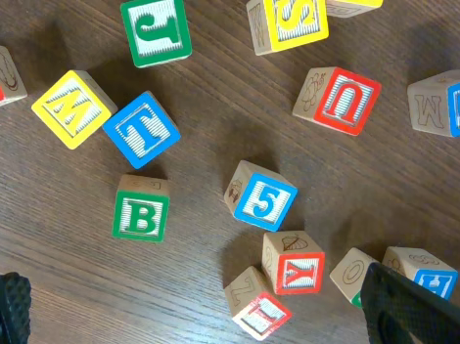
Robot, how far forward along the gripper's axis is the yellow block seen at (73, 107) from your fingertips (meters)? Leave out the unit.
0.091
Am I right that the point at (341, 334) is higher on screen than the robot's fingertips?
no
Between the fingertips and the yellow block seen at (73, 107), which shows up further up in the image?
the yellow block seen at (73, 107)
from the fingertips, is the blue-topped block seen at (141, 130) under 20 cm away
yes
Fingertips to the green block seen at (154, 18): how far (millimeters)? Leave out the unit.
125
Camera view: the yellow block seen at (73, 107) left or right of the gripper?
left
